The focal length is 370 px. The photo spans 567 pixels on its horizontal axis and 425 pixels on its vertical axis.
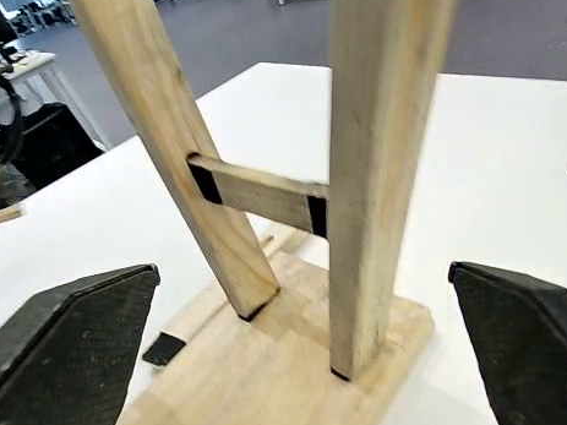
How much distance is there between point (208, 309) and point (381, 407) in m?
0.154

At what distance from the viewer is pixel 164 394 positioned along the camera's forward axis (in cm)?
23.8

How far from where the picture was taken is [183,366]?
9.85 inches

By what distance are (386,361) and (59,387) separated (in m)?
0.184

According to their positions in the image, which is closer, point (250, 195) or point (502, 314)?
point (502, 314)

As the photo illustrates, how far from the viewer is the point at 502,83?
17.64 inches

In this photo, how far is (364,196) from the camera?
127 mm

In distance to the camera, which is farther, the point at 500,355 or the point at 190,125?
the point at 190,125

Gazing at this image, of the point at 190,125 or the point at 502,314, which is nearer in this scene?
the point at 502,314

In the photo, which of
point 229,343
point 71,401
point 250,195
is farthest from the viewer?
point 229,343

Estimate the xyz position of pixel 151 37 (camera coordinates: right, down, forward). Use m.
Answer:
(-0.061, -0.081, 0.187)

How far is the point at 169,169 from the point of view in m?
0.202

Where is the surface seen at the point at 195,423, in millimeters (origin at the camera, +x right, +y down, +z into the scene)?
(-53, 126, 215)

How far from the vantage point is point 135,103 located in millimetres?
187

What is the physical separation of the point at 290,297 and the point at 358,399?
0.091 metres

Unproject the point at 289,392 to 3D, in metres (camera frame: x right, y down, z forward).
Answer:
(0.003, 0.106, 0.210)

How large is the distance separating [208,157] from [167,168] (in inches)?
0.89

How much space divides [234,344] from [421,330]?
0.125 m

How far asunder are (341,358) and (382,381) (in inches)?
1.18

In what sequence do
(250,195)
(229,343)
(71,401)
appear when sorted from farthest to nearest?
(229,343), (250,195), (71,401)

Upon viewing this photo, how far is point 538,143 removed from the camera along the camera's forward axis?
1.141 feet

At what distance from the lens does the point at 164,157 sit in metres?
0.199

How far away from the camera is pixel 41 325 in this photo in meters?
0.063
